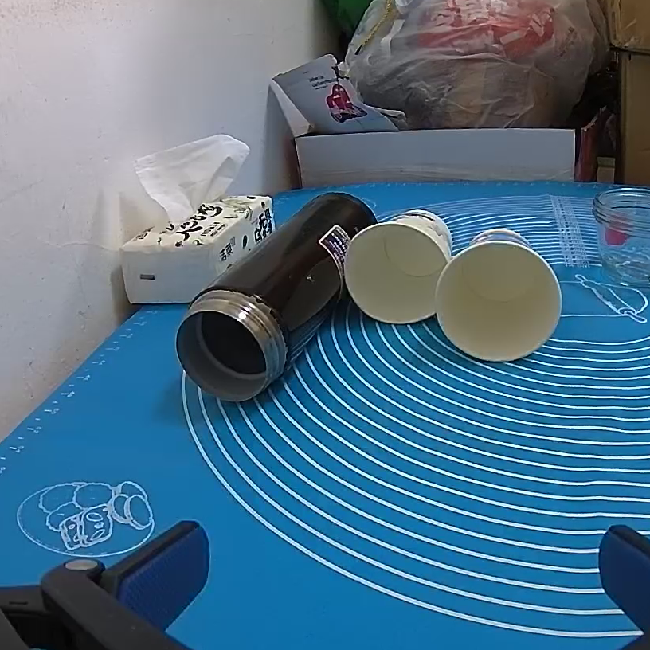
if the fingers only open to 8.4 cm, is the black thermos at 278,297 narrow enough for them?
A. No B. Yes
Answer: B
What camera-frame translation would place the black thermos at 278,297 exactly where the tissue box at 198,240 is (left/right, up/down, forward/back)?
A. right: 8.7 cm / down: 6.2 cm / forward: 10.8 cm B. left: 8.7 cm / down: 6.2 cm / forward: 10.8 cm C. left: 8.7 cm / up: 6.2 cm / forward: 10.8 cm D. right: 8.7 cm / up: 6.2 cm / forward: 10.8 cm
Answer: C
